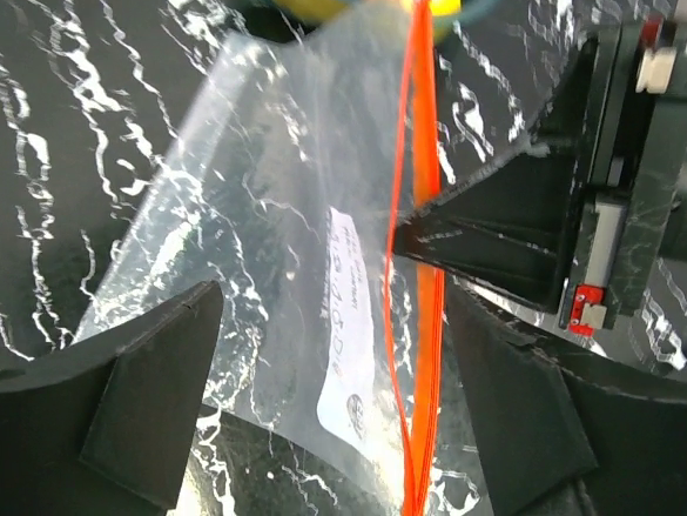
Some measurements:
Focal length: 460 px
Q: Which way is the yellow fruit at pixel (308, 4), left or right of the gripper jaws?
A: left
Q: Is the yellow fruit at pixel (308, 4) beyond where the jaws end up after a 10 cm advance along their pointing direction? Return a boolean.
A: true
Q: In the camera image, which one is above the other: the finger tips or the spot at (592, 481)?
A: the finger tips
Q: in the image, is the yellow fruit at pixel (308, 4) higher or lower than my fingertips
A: higher
